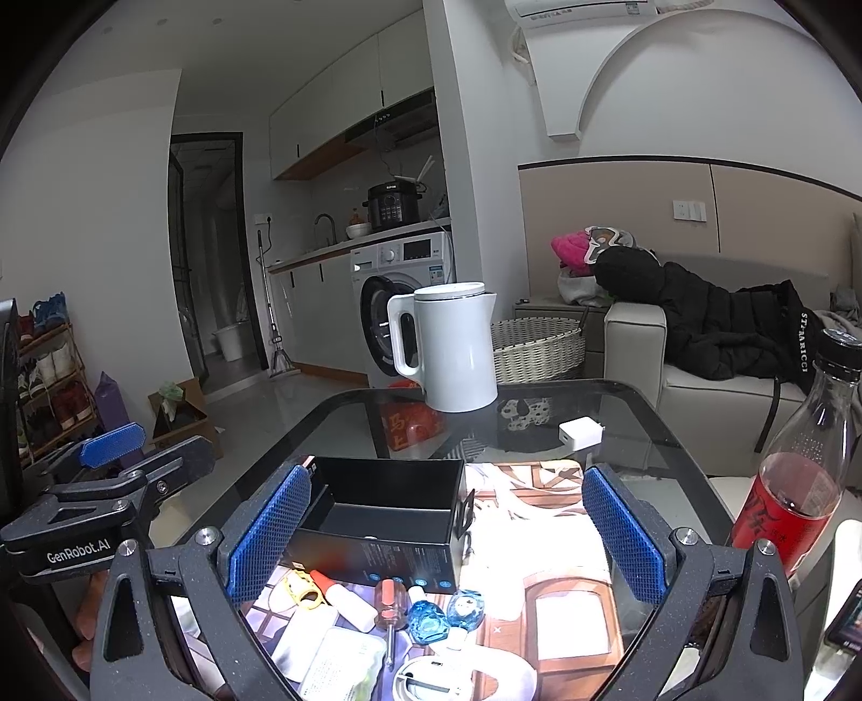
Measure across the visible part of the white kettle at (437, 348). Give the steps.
True span ~ 19.5 cm
Endpoints: (393, 352), (492, 345)
Span in the image = sqrt((492 - 393)**2 + (352 - 345)**2) = 99 px
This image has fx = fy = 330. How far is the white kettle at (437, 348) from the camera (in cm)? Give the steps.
Distance = focal length * true span / span in the image = 330 * 19.5 / 99 = 65.0 cm
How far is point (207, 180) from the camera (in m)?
2.122
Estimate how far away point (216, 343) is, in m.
3.095
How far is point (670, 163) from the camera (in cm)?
106.5
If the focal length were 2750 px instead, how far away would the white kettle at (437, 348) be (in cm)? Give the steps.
Distance = focal length * true span / span in the image = 2750 * 19.5 / 99 = 541.7 cm
